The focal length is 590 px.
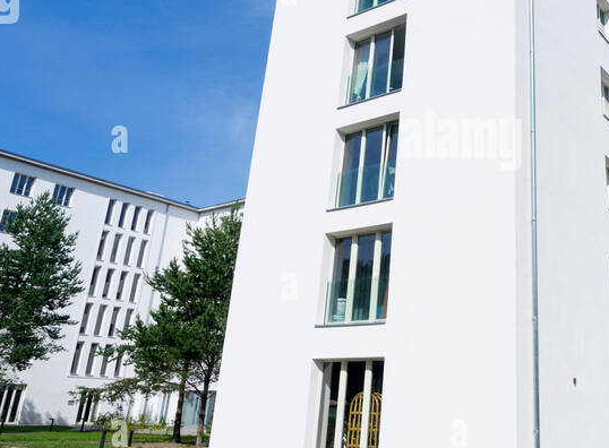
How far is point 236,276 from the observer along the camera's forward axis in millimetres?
19793

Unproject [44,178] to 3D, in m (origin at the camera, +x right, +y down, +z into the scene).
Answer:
(-20.46, -4.15, 57.41)

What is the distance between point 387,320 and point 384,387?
64.0 inches

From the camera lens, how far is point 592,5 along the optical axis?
60.9ft

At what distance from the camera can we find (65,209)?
5667 centimetres

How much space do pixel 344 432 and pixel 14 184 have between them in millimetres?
46742

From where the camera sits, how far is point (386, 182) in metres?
16.7

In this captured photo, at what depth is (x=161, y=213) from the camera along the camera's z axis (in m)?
64.5

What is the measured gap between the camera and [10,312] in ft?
145

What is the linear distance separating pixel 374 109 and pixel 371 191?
2.57 metres

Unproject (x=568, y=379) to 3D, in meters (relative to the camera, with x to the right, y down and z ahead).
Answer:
(6.64, 3.92, 13.88)

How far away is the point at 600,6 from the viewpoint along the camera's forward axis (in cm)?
1997

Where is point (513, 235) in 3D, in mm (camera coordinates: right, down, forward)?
(4891, 275, 13052)

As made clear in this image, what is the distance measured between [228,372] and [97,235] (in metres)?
43.3

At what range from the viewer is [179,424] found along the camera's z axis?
37.8m

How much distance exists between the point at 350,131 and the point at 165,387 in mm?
23483

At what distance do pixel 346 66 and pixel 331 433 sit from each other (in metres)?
11.1

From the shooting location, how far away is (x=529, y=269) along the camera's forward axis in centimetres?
1311
